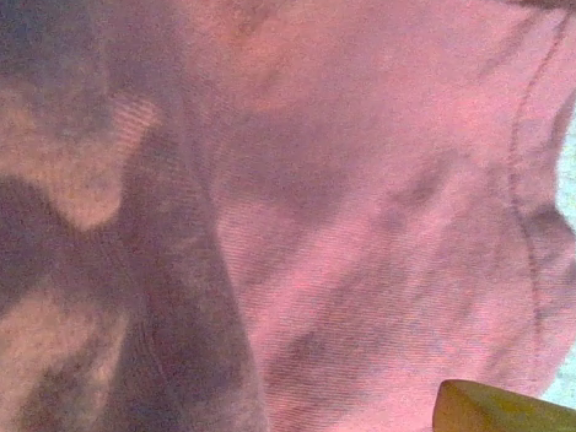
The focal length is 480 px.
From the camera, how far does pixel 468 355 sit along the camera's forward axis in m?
0.202

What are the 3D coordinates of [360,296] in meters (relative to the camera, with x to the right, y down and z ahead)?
(0.027, 0.030, 0.179)

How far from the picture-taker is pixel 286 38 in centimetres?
14.6

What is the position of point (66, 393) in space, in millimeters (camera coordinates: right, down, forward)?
(-40, 32, 82)

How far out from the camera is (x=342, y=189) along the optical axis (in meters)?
0.172

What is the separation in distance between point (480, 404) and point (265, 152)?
9.7 cm

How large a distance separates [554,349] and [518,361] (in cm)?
2.2

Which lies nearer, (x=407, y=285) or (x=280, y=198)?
(x=280, y=198)

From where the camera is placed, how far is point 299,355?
167 millimetres

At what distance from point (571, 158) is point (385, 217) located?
10.2 cm

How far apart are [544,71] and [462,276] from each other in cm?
9.0

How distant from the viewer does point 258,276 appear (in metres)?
0.155

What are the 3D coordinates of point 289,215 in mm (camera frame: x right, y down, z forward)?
(0, 0, 160)

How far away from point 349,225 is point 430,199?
38 mm

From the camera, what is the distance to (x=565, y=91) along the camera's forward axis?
210 millimetres

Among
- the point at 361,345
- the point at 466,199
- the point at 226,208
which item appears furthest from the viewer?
the point at 466,199

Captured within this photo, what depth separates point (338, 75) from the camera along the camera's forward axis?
162 millimetres

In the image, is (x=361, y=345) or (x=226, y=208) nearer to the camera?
(x=226, y=208)

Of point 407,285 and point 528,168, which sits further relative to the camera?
point 528,168

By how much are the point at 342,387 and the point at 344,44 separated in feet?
0.391

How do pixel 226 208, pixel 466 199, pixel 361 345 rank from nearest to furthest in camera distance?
pixel 226 208
pixel 361 345
pixel 466 199

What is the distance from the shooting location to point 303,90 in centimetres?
15.5

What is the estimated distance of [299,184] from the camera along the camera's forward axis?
6.35 inches
